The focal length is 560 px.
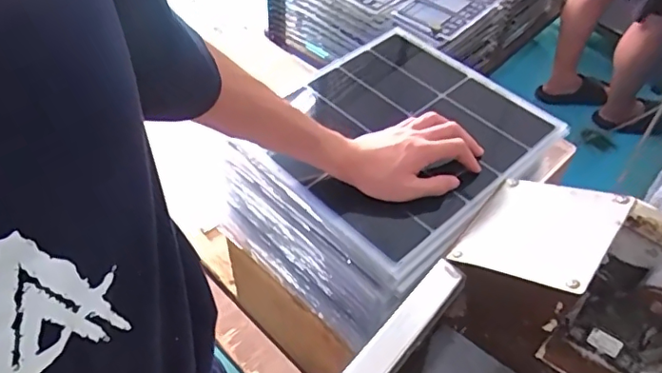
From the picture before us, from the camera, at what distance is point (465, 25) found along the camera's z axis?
6.056ft

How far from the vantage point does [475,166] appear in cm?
64.5

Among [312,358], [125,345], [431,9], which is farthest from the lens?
[431,9]

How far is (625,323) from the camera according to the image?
53.3cm

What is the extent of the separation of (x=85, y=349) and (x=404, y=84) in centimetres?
61.1

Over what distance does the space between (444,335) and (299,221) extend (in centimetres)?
33.1

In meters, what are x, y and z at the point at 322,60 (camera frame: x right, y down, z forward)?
(-0.031, -0.476, 2.105)

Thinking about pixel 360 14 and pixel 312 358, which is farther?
pixel 360 14

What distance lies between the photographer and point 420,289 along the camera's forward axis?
544 mm

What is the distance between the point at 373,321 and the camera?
23.73 inches

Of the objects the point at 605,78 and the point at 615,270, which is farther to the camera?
the point at 605,78

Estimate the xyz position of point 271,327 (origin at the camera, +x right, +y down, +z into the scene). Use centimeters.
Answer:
(-9.2, 21.8, 85.9)

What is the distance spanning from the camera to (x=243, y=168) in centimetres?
67.8

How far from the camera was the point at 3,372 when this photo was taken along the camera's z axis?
0.236m

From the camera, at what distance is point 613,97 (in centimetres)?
216.6

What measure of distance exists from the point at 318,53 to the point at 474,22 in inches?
22.71

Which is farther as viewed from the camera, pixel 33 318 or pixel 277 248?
pixel 277 248

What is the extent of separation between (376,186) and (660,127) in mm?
1554

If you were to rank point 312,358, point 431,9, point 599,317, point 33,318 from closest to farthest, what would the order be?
1. point 33,318
2. point 599,317
3. point 312,358
4. point 431,9

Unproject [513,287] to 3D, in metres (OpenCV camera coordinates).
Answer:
(0.168, 0.093, 0.513)

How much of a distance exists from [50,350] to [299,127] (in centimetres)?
37.7

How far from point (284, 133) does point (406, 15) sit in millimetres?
1367

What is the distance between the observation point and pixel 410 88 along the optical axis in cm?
78.5
